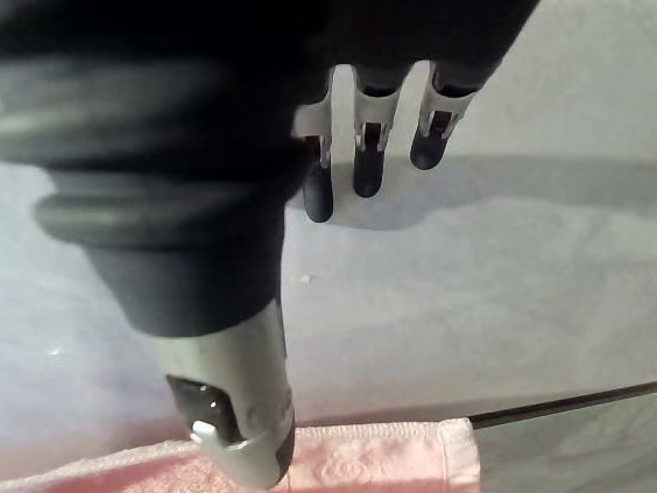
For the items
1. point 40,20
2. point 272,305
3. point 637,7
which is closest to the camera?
point 40,20

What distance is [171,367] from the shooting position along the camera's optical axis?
0.198 ft

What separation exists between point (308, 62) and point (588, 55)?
0.179 meters

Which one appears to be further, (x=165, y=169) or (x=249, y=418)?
(x=249, y=418)

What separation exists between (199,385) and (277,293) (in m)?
0.021

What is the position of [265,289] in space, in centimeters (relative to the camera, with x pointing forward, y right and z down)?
(6.1, -1.1, 0.8)

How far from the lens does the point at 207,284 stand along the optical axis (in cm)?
5.3

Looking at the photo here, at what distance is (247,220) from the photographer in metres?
0.053

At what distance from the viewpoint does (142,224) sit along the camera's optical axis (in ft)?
0.153

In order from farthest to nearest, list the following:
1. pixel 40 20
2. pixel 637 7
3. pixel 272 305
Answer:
pixel 637 7
pixel 272 305
pixel 40 20

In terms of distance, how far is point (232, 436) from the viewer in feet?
0.218

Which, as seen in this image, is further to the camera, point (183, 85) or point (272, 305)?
point (272, 305)

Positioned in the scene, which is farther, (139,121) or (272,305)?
(272,305)

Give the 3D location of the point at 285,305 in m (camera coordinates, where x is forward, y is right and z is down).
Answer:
(0.166, -0.020, 0.028)

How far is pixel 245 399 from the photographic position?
0.209 ft

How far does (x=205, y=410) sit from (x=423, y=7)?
0.267 ft

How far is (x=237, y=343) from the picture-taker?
0.059m

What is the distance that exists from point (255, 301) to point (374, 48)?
54 mm

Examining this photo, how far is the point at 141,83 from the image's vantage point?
40 millimetres

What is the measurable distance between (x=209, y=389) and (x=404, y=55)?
0.252 ft

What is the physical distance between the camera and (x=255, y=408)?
0.216 feet

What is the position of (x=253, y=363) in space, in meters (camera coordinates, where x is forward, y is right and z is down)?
(0.062, -0.014, 0.021)
